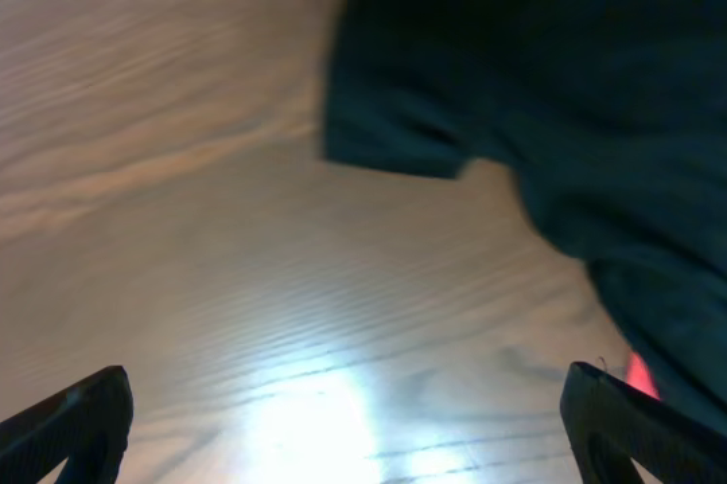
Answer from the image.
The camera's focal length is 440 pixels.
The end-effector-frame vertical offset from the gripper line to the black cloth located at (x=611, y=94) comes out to 4.3 centimeters up.
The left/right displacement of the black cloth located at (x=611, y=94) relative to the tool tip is 15.5 centimeters to the right.
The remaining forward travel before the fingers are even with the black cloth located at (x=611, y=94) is 19.5 centimeters.
